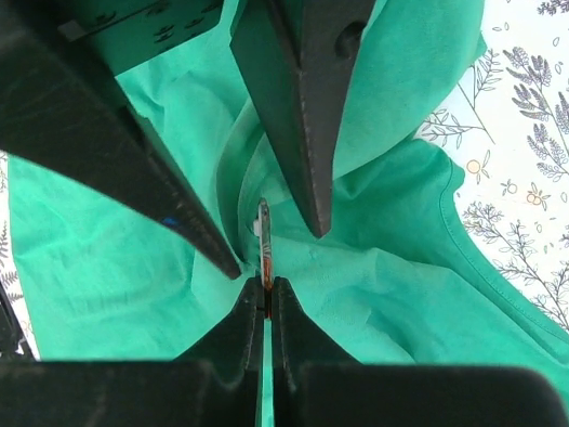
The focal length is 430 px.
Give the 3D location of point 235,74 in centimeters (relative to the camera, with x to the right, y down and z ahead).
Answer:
(-3.4, -9.5, 29.6)

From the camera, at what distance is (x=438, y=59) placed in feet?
0.796

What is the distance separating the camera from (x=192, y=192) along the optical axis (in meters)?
0.114

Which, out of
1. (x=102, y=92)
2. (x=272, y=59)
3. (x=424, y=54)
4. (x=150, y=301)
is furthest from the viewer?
(x=150, y=301)

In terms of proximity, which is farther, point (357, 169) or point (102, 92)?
point (357, 169)

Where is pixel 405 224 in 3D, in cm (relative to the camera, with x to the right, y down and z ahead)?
(7.9, 0.8, 27.9)

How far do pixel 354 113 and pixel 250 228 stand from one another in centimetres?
11.2

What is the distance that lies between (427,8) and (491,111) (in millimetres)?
79

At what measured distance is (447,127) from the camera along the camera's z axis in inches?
11.03

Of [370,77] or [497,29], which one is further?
[497,29]

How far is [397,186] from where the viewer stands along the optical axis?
0.913ft

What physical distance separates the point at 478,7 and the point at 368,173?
0.110m

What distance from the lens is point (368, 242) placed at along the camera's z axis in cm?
28.3

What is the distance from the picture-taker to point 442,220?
11.02 inches

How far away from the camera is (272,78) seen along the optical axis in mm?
113

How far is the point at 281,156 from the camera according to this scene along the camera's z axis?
0.143 meters

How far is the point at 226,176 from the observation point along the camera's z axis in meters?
0.174

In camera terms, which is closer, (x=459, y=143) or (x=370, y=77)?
(x=370, y=77)

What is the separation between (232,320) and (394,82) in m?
0.189

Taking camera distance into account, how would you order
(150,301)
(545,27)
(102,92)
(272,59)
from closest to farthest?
(102,92) → (272,59) → (545,27) → (150,301)

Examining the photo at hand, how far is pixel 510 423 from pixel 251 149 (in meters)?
0.153

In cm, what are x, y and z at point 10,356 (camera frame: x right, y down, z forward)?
(-25.7, 13.3, 38.3)

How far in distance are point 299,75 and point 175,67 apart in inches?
9.37
